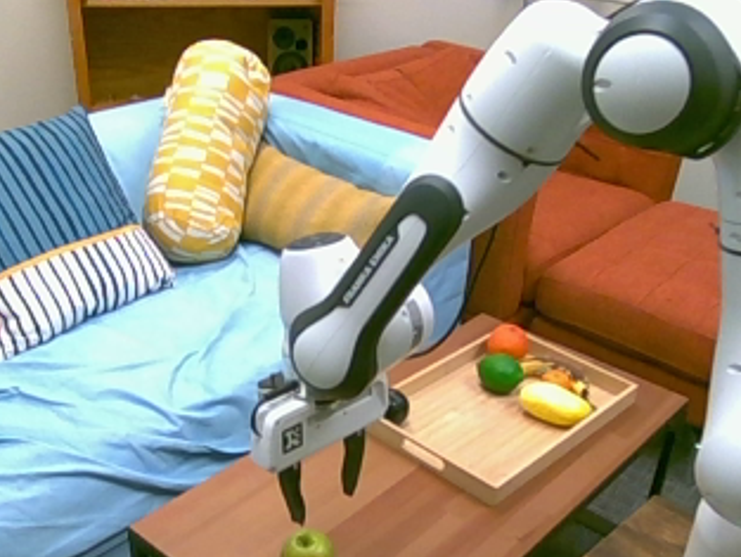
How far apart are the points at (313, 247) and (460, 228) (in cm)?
21.2
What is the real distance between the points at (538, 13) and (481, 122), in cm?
9.7
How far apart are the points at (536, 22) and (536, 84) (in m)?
0.047
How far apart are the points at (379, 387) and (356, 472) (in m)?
0.117
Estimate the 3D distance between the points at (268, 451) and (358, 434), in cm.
15.5
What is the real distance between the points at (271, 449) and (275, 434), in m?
0.017
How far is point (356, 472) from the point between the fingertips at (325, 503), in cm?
5.5
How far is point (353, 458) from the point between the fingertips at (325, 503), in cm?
6.8
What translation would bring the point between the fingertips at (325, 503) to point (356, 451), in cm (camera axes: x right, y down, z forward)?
3.9, -6.6, -0.9
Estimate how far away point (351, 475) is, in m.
1.197
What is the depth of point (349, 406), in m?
1.134
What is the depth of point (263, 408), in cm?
105.4
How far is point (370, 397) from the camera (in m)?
1.157
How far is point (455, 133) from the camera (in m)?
0.824
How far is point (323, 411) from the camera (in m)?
1.108
